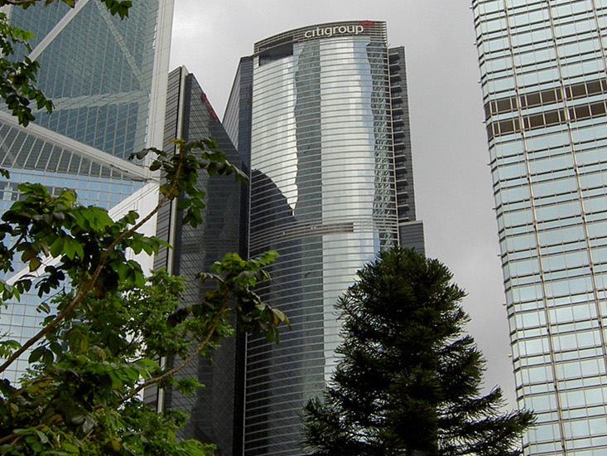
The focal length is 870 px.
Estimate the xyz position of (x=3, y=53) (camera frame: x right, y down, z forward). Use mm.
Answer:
(-2802, -1633, 8094)

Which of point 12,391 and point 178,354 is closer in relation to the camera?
point 12,391

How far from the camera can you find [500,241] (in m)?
70.0

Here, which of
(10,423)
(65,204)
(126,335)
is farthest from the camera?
(126,335)

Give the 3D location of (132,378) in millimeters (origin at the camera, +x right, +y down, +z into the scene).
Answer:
(-1077, 942, 5539)

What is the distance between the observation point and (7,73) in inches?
291

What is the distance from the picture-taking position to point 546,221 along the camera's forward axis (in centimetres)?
6852

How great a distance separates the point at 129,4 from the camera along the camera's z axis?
6.21 m

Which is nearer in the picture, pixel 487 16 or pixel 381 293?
pixel 381 293

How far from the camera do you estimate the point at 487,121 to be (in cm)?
7397

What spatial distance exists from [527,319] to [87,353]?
2490 inches

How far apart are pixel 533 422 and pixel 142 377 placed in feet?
58.5

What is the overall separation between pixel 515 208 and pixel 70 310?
66.6 m

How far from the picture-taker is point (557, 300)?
66.3 metres

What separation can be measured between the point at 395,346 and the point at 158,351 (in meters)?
6.02

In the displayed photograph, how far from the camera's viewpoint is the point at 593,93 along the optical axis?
237 ft

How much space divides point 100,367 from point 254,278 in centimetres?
127

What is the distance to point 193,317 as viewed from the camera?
6886 mm

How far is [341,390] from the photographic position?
884 inches

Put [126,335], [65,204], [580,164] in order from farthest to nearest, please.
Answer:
[580,164] → [126,335] → [65,204]

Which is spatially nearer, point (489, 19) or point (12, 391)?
point (12, 391)

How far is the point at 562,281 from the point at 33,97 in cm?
6398

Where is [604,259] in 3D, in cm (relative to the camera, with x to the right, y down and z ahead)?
(2330, 245, 6651)
